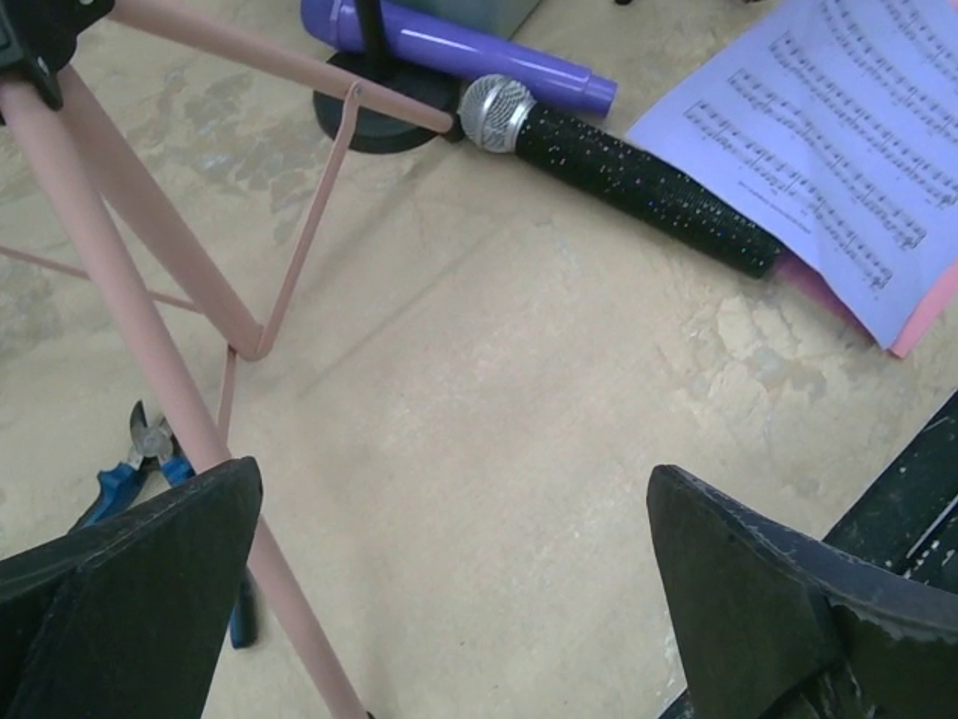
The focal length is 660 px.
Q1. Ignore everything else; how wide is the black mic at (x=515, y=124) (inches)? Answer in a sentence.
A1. For the black mic at (x=515, y=124), the width is 1.5 in.

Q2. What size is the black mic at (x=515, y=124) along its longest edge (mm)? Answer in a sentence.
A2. Taking its longest dimension, the black mic at (x=515, y=124) measures about 229 mm.

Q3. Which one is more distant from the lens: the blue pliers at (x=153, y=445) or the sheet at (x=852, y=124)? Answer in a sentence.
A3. Of the blue pliers at (x=153, y=445) and the sheet at (x=852, y=124), the more remote from the camera is the sheet.

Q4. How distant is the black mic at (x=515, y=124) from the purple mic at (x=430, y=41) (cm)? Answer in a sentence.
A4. The Euclidean distance from the purple mic at (x=430, y=41) to the black mic at (x=515, y=124) measures 9.2 cm.

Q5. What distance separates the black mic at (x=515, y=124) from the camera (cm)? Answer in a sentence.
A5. Along the camera's viewing axis, the black mic at (x=515, y=124) is 43.7 cm out.

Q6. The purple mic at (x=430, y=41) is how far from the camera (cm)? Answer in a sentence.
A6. The purple mic at (x=430, y=41) appears at a camera distance of 45.9 cm.

